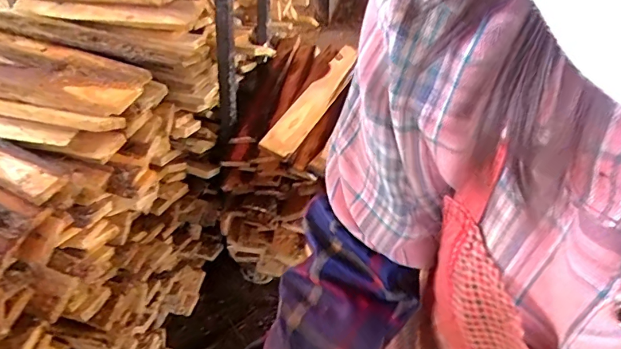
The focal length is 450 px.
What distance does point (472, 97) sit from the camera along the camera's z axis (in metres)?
0.226

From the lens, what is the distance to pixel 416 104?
25.4cm

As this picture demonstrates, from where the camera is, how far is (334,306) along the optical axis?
37.7 centimetres

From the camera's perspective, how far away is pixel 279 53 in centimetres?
137.5

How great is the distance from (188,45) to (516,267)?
3.086 ft

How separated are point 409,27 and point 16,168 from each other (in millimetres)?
764

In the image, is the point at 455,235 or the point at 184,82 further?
the point at 184,82

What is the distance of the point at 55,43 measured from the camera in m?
1.016

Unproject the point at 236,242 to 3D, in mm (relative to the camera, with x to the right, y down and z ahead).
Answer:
(-200, 185, 1228)

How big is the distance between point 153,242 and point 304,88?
557 millimetres

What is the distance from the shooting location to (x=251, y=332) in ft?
4.946

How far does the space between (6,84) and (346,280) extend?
36.16 inches

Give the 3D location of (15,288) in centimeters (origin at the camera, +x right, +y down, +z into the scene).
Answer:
(-46.9, 18.1, 71.8)

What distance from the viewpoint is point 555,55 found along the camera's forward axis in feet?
0.531

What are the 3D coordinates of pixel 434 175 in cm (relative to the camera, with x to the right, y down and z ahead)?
(8.0, 0.1, 29.2)

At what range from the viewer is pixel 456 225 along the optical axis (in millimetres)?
282

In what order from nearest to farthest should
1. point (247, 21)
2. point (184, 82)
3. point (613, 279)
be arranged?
1. point (613, 279)
2. point (184, 82)
3. point (247, 21)

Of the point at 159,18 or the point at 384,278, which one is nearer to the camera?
the point at 384,278

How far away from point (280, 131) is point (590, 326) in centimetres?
89.8

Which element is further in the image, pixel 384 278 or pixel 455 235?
pixel 384 278

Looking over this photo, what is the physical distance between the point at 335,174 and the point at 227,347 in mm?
1257

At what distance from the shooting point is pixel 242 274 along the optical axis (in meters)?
1.586

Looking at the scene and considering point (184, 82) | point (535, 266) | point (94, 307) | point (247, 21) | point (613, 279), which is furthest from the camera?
point (247, 21)
